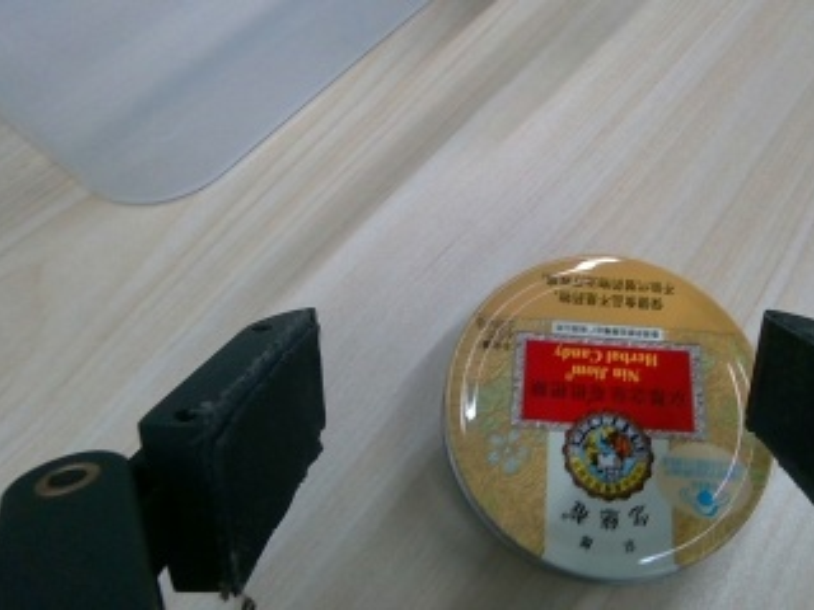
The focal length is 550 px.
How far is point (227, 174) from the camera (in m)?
0.17
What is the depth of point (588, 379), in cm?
12.0
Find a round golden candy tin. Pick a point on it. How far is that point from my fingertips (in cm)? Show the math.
Where the fingertips would meet: pixel (535, 342), depth ≈ 11.4 cm
Round golden candy tin: pixel (609, 461), depth ≈ 11.3 cm
Ahead = object depth - fingertip depth = 11.3 - 11.4 = -0.1 cm
Right of the fingertips ≈ 1.5 cm
Down from the fingertips ≈ 2.4 cm
Straight-line distance = √(ahead² + right² + down²) = √((-0.1)² + 1.5² + 2.4²) = 2.8 cm
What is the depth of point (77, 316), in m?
0.15
